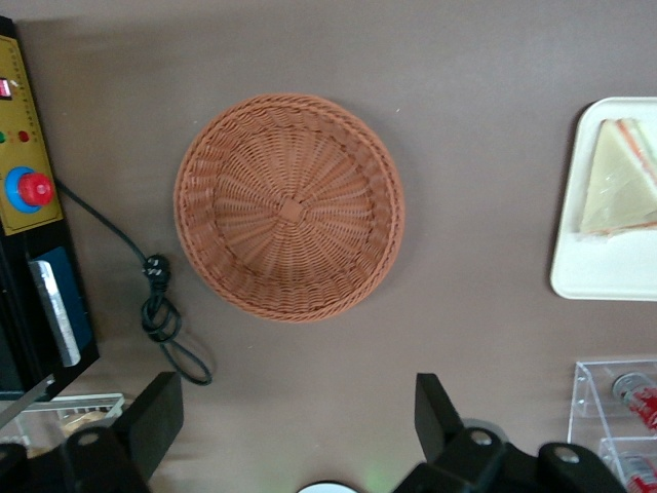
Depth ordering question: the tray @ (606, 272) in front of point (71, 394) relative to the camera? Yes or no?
Yes.
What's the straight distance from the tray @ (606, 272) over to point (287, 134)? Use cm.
Approx. 47.4cm.
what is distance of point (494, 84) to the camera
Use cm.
Approx. 49.2cm.
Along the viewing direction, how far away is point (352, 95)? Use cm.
Approx. 50.5cm.
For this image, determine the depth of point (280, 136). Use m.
Approx. 0.512m.
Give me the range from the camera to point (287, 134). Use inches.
Approx. 20.1in.
